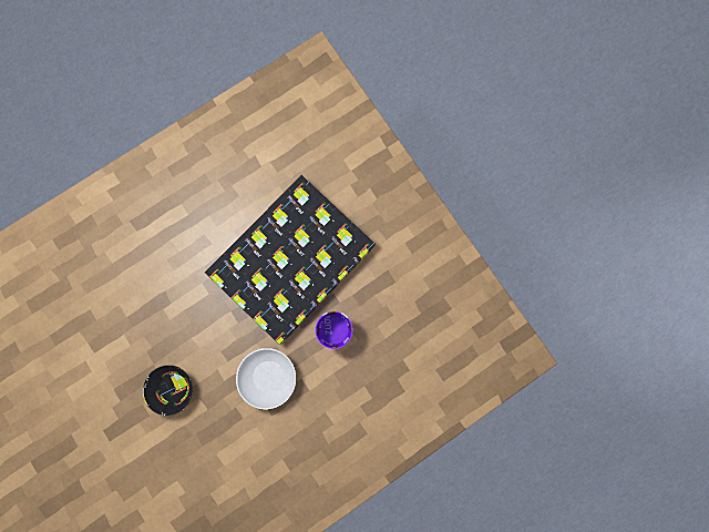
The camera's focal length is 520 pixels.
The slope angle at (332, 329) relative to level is 0°.
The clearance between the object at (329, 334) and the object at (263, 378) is 6.0 centimetres.
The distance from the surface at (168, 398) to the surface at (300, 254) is 33.0 centimetres.
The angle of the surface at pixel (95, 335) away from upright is 90°.
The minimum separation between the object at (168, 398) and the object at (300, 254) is 13.7 centimetres.
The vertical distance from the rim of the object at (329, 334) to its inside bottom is 5.9 centimetres.
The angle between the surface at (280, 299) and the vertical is 90°.
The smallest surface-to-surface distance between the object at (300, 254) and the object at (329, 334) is 2.2 centimetres.
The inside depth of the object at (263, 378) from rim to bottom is 3.0 centimetres.
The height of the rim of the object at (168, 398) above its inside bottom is 2.9 centimetres.
